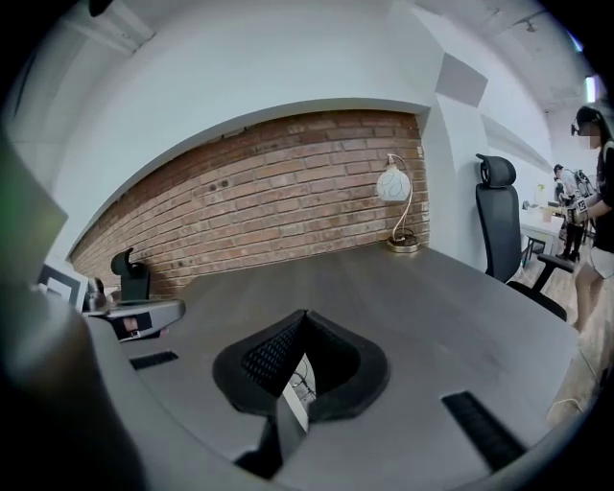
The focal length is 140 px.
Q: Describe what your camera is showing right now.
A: A wide fisheye view shows a dark gripper over a large grey table, with a brick wall panel and a lamp behind it, and office chairs and people off to the right.
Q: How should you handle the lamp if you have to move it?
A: Grip it gently by its stem or base, keep it upright and avoid squeezing the shade.
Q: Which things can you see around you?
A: I can see a grey table, a lamp, a brick wall, a black office chair, people and my gripper.
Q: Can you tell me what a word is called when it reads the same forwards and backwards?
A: It is called a palindrome.
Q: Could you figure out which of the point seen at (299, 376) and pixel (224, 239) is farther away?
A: pixel (224, 239)
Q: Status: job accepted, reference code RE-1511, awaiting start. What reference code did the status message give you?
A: The reference code is RE-1511.
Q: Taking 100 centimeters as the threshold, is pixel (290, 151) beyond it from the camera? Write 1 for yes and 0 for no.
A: 0
